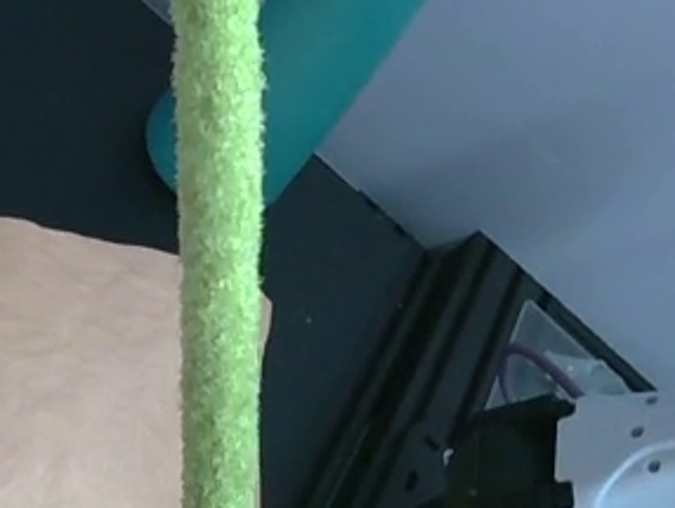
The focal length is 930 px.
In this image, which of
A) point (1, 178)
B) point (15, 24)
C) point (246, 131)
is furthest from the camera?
point (15, 24)

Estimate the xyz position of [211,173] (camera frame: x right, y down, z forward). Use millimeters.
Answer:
(-9, -6, 69)

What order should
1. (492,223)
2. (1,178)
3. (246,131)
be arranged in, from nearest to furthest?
1. (246,131)
2. (1,178)
3. (492,223)

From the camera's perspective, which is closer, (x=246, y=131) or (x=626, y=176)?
(x=246, y=131)

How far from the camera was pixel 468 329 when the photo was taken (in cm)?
68.3

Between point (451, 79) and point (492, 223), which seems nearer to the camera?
point (451, 79)

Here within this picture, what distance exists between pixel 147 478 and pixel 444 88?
0.38 m

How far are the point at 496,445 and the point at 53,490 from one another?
21.1 centimetres

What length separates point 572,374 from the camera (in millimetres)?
718

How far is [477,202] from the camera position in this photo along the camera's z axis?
29.28 inches

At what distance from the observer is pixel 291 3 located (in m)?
0.49

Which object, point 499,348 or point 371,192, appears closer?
point 499,348

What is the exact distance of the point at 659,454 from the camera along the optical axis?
392 millimetres

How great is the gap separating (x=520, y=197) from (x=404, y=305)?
0.14 m

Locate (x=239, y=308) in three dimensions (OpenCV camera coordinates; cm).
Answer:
(-0.8, 0.4, 7.2)

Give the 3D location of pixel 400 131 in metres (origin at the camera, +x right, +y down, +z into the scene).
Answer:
(0.046, -0.093, 0.725)

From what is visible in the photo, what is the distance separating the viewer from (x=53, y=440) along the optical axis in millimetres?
429

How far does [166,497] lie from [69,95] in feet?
0.88

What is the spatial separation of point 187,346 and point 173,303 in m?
0.44

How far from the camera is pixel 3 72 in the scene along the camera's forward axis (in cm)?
55.0

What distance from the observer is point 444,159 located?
2.396ft

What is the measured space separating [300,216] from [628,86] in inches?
9.32

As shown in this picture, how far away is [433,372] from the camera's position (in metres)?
0.64
